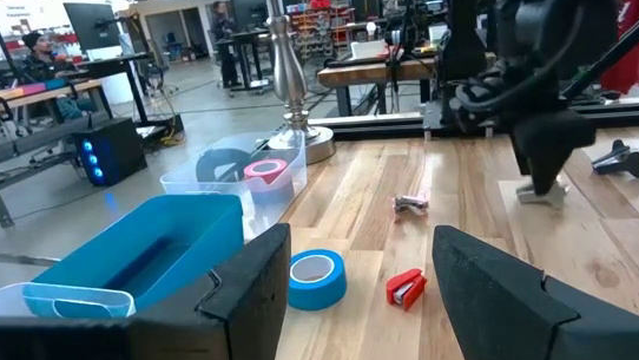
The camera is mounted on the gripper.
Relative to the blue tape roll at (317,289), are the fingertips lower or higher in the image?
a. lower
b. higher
b
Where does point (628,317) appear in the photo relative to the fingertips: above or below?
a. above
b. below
b
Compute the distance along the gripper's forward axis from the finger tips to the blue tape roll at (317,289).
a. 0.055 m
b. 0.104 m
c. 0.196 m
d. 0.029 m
c
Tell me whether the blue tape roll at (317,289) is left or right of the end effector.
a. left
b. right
a
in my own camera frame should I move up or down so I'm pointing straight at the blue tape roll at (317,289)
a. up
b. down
b
